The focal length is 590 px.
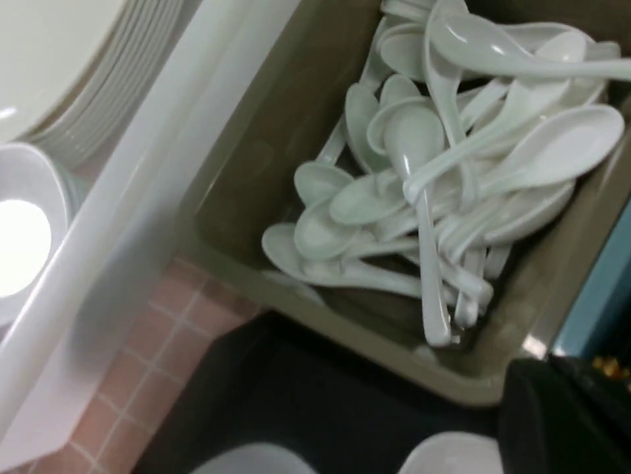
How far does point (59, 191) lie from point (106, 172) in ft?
0.138

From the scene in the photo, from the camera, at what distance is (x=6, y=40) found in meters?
0.404

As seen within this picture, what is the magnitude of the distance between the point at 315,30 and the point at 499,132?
5.03 inches

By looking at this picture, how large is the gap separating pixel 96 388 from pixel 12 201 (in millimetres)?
143

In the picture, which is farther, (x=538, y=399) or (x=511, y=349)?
(x=511, y=349)

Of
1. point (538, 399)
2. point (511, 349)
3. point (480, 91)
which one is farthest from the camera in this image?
point (480, 91)

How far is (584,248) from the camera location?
30.7 cm

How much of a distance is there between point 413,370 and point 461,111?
16.4 cm

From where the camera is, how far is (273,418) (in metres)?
0.395

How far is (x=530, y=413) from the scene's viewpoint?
0.297 feet

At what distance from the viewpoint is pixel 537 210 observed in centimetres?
35.6

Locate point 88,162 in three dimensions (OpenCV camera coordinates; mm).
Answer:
(-171, -56, 455)

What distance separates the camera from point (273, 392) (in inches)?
15.70

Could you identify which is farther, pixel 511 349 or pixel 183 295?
pixel 183 295

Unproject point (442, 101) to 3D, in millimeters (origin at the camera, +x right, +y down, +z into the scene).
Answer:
(77, -83, 365)

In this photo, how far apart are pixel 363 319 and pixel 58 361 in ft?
0.587

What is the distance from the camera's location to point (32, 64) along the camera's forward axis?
0.400 meters

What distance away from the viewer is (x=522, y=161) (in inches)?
14.04

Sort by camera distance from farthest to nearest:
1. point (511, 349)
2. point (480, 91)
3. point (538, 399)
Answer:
point (480, 91) → point (511, 349) → point (538, 399)

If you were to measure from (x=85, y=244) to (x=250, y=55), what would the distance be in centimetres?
15.7

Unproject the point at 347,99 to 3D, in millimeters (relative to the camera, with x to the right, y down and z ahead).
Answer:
(21, -90, 394)

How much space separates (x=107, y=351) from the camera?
40.9 centimetres
